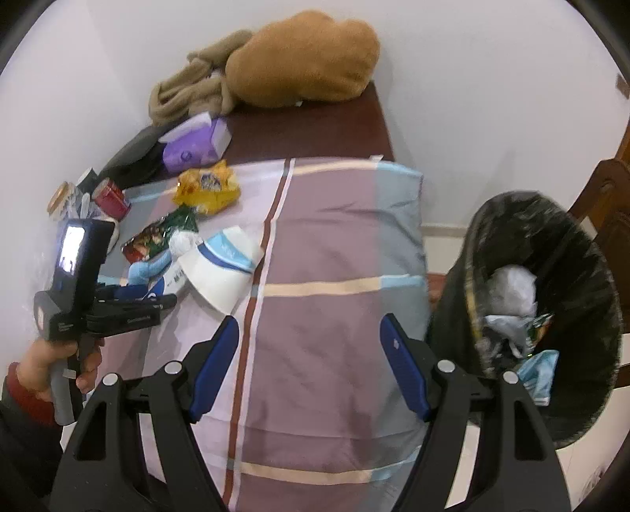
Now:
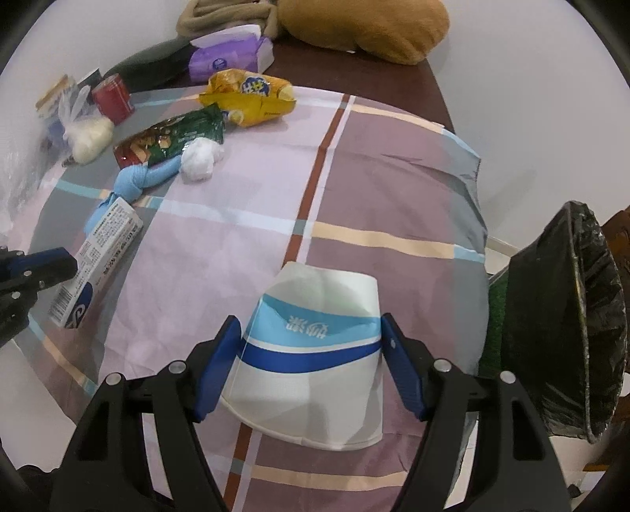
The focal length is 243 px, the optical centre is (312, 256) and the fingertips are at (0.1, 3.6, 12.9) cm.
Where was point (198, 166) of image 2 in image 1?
[184, 252]
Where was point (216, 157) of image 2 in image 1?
[195, 243]
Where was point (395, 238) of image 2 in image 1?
[327, 283]
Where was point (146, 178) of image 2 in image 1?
[149, 270]
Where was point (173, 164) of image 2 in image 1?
[166, 256]
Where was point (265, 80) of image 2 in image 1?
[215, 175]
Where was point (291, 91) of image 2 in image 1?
[237, 177]
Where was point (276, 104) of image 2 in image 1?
[227, 193]
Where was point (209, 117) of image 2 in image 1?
[183, 213]
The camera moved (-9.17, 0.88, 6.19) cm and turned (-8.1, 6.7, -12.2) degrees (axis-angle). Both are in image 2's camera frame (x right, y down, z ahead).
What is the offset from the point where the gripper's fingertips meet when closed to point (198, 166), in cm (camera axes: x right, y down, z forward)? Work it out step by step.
Same point in image 1: (184, 252)
Lens distortion: too large to triangulate
Estimated depth: about 20.9 cm
Right of the camera: about -11.2 cm
Down from the camera: about -8.8 cm
Offset = (right, down, depth) - fingertips = (-11.2, -8.8, 20.9) - (0.1, 3.6, 12.9) = (-11.3, -12.4, 8.0) cm
Would the fingertips close on that exact spot? no
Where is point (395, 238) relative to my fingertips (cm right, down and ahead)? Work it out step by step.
Same point in image 1: (327, 283)
Lens distortion: small
With the camera's turn undone = (327, 283) rotated by (8.1, -6.7, 12.2) degrees = (296, 248)
Shift in x = 296 - 395 = -99 px
Pixels from centre = 296 - 312 = -16 px
Depth = (focal length * move right - pixels from centre * move ahead) / shift = (243 * (-9.17) - (-16) * 6.19) / (-99) = (-2228.31 - (-99.04)) / (-99) = -2129.27 / (-99) = 21.5 cm
Right of the camera: about 7.8 cm
Down from the camera: about -1.7 cm
Offset = (right, down, depth) - fingertips = (7.8, -1.7, 21.5) - (0.1, 3.6, 12.9) = (7.7, -5.3, 8.6) cm
Would the fingertips close on that exact spot? no
